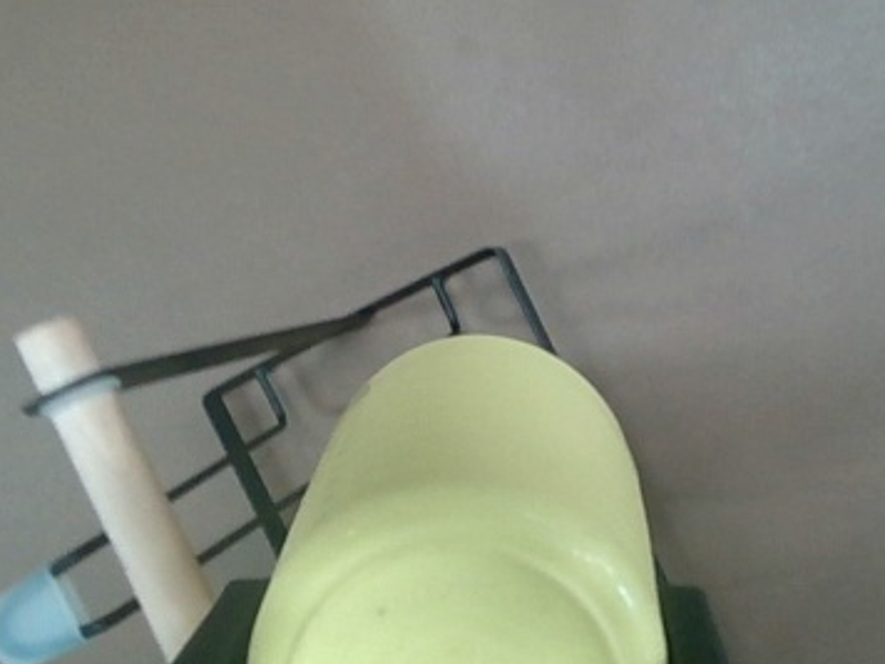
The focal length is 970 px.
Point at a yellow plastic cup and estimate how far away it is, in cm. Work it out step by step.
Pixel: (461, 650)
Edges: (264, 604), (657, 604)
Span in the image = 657 − 264 = 393 px
Actual span ≈ 5.4 cm
Depth = focal length × actual span ÷ span in the image = 970 × 5.4 ÷ 393 = 13.3 cm
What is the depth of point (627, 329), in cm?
34.9
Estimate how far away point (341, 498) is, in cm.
14.1
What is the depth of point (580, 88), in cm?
34.9
